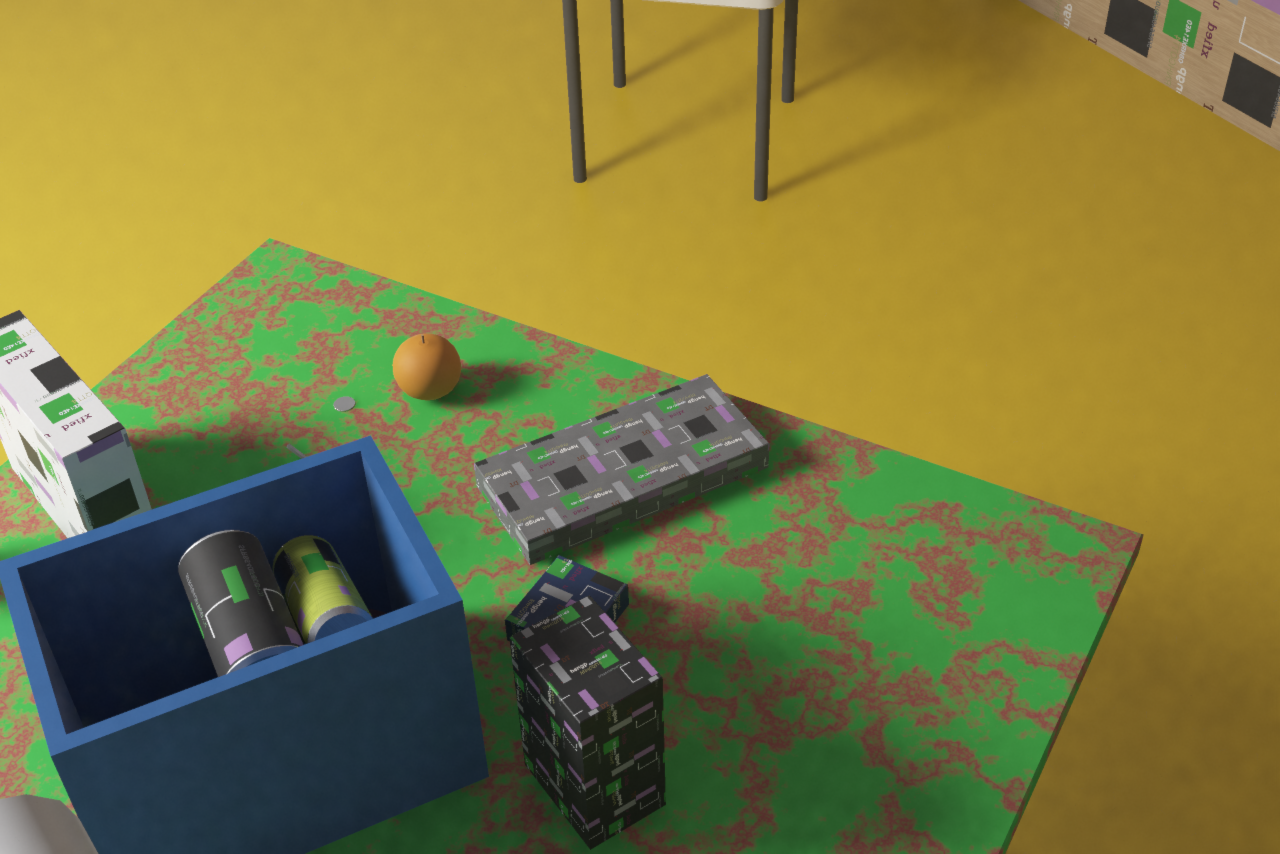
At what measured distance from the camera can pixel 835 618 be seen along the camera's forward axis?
146.7 centimetres

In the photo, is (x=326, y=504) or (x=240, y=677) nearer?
(x=240, y=677)

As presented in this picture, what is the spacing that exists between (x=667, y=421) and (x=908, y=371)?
4.631 feet

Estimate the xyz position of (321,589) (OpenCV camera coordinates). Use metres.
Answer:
(-0.245, 0.125, 1.261)

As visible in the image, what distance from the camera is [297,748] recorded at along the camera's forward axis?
4.002 ft

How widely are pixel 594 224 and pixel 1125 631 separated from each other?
1362 mm

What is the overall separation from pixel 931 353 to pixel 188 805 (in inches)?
79.44

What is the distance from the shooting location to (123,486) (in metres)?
1.453

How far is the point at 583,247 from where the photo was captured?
3245mm

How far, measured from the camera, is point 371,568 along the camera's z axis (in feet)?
4.628

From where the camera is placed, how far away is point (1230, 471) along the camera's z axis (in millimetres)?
2739

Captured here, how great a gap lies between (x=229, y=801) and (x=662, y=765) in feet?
1.083

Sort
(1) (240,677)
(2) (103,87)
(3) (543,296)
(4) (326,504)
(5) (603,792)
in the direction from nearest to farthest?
(1) (240,677) < (5) (603,792) < (4) (326,504) < (3) (543,296) < (2) (103,87)

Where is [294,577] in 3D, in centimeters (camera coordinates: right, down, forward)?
(-27.2, 11.9, 129.3)

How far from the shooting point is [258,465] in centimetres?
163.1

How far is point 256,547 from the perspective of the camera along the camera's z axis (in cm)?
127.7
